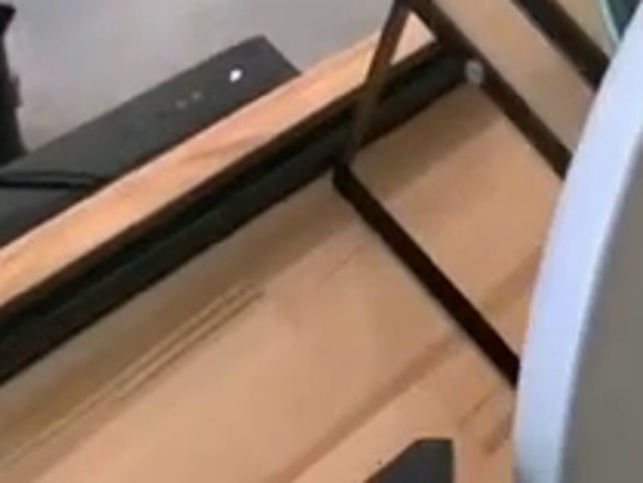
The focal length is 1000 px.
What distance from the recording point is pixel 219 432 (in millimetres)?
396

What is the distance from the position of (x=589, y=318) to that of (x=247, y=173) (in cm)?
34.7

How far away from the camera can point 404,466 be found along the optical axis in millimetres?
95

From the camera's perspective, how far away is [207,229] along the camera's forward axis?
42.1cm

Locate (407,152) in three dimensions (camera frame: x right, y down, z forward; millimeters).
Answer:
(41, -41, 466)

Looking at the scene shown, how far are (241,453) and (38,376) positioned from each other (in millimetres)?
81

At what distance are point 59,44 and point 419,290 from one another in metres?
1.129

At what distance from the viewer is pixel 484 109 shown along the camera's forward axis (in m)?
0.485

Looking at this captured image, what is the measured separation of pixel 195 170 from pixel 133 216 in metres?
0.034

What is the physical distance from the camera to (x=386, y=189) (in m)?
0.455

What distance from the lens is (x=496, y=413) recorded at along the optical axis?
41.8 centimetres

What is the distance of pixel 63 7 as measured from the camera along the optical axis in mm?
1483

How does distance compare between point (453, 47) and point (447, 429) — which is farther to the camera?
point (447, 429)

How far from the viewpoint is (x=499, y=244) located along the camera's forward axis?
454mm

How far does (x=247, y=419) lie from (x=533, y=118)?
17.2 cm

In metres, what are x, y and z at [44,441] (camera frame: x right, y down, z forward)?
(-0.100, 0.075, 0.385)

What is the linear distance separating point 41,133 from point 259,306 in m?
1.038

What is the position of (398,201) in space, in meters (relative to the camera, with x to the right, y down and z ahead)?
(0.036, -0.018, 0.454)

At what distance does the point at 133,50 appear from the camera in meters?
1.472
